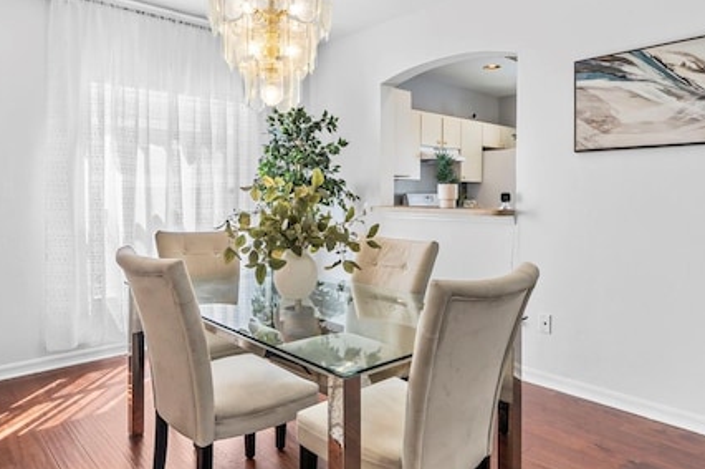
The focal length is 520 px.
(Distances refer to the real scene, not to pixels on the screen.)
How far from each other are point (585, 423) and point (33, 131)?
3.66 metres

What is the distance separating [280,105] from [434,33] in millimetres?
1850

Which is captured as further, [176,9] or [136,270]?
[176,9]

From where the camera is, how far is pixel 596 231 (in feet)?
10.1

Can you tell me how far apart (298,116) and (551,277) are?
7.08 feet

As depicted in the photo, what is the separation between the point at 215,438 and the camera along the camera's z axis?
1738 millimetres

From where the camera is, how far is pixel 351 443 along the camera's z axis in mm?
1484

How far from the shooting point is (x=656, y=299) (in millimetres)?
2889

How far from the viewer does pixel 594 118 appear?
3011 millimetres

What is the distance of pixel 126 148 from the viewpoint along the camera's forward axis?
3.59 m

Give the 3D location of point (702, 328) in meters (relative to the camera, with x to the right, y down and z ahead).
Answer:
(1.72, 0.45, 2.75)

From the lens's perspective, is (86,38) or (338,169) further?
(338,169)

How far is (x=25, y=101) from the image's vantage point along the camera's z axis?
3.18 meters

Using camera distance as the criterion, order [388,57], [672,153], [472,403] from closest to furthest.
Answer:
[472,403] → [672,153] → [388,57]

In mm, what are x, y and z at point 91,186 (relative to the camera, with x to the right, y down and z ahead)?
(-1791, -331, 3453)

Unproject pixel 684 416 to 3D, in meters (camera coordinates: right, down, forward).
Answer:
(1.66, 0.90, 2.83)

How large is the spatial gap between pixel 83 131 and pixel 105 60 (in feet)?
1.74

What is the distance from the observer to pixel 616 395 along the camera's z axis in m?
3.06

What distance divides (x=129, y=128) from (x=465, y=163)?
3.58m

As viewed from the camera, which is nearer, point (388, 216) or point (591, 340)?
point (591, 340)

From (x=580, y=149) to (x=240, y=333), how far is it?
2283mm

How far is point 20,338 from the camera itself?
3296 millimetres

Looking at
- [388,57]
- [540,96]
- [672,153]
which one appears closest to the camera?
[672,153]
